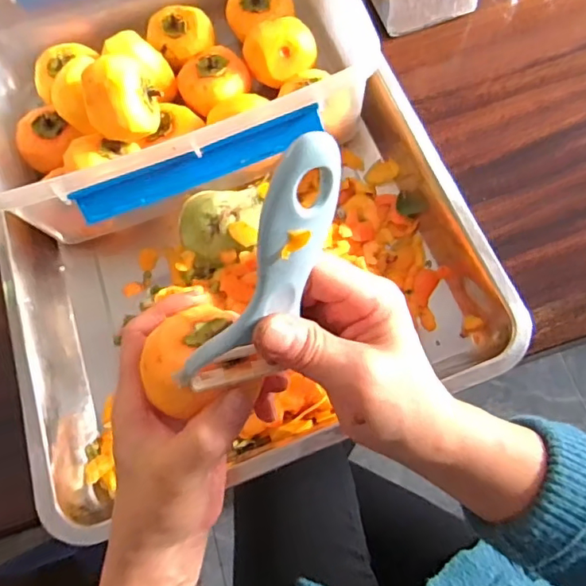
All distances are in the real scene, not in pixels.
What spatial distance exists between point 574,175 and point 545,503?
298 mm

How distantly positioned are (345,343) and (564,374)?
105.0 cm

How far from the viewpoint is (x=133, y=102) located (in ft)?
1.24

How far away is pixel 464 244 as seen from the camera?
0.39m

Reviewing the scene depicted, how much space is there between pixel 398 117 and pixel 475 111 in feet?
0.32

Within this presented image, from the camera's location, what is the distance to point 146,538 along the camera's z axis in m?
0.27

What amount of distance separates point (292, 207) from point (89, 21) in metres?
0.44

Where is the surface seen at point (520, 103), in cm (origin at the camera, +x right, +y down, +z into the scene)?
(21.4, -17.8, 46.3)

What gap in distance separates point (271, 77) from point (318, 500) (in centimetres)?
39.9

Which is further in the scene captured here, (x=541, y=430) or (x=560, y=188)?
(x=560, y=188)

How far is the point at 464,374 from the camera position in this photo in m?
0.34

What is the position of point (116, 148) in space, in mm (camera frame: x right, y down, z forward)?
(-133, -112, 406)

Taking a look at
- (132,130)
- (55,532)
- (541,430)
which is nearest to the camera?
(541,430)

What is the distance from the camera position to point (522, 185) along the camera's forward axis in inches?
17.25

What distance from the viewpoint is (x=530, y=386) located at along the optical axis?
1.08 meters

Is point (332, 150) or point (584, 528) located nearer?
point (332, 150)

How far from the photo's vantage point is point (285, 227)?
19.5 cm

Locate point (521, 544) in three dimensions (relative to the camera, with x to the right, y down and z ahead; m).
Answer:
(0.118, 0.128, 0.268)

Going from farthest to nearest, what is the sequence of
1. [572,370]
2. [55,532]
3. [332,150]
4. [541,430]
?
[572,370] → [55,532] → [541,430] → [332,150]

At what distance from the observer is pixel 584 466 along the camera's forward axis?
26.8cm

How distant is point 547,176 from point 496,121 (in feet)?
0.23

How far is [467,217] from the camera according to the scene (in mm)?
381

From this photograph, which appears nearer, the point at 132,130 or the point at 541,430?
the point at 541,430
